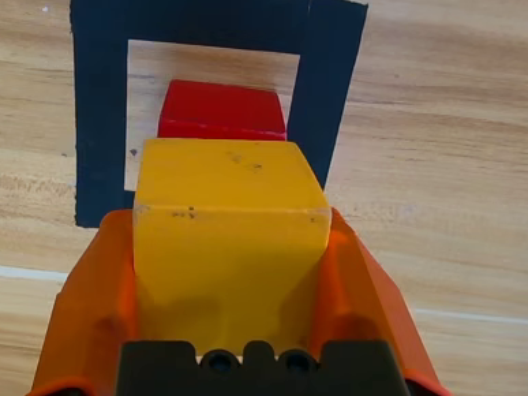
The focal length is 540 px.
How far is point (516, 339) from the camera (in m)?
0.25
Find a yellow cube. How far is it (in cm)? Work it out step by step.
Location: (232, 213)
Endpoints: (134, 246), (325, 246)
Size in the image = 325 - 134 = 191 px
Real size ≈ 4.2 cm
Depth = focal length * real size / size in the image = 540 * 4.2 / 191 = 11.9 cm
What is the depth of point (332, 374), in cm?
7.7
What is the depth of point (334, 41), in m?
0.19
